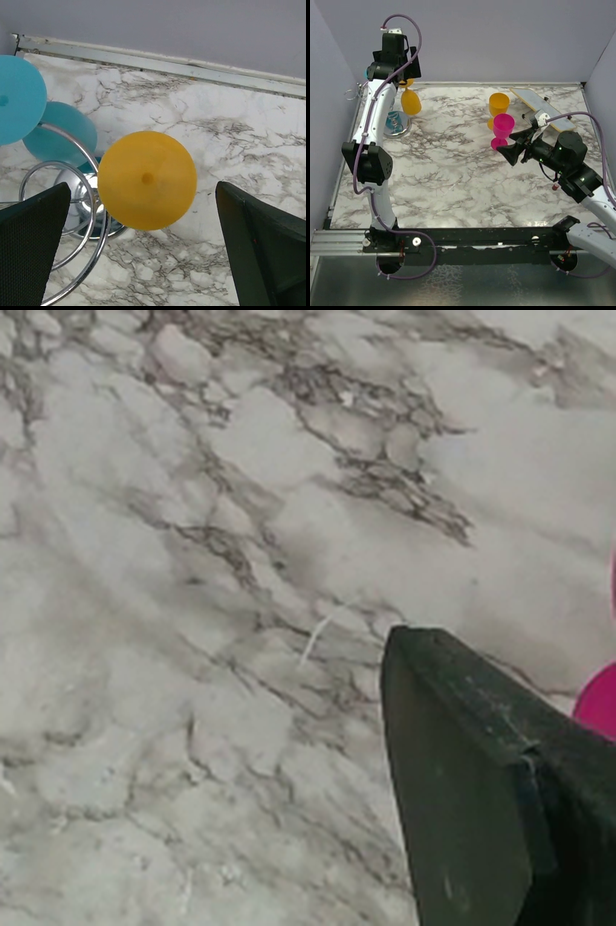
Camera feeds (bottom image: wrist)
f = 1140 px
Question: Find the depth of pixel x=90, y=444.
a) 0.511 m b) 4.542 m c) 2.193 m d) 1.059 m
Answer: a

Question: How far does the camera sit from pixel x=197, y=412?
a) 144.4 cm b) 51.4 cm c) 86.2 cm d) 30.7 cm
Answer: b

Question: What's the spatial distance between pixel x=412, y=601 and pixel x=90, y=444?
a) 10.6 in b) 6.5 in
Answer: b

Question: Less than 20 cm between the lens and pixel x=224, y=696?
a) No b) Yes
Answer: a

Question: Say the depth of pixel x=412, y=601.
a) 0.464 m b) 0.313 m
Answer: a

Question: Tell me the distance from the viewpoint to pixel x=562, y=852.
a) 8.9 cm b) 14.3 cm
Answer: a

